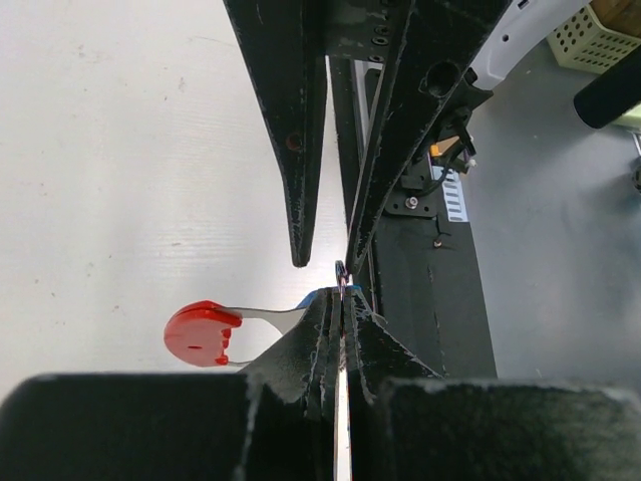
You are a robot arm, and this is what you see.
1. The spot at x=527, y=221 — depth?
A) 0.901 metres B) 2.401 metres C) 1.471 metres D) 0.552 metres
D) 0.552 metres
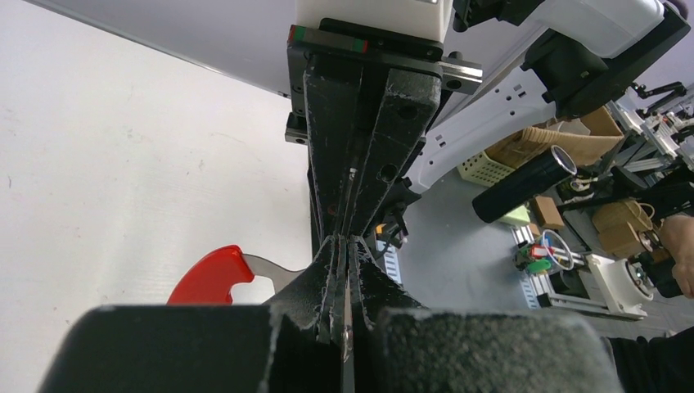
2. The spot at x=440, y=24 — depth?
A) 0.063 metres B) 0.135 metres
B) 0.135 metres
